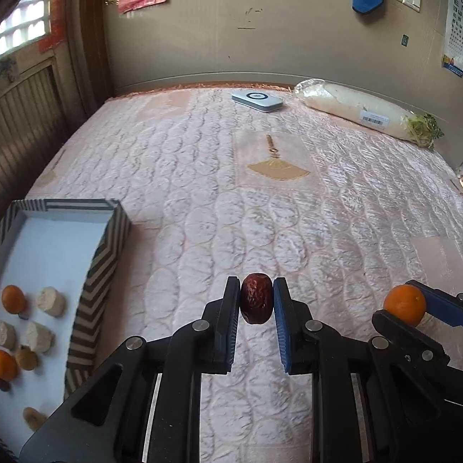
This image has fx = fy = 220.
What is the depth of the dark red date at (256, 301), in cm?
12.3
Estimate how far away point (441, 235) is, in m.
0.22
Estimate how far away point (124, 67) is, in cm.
47.8
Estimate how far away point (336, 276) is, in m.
0.18
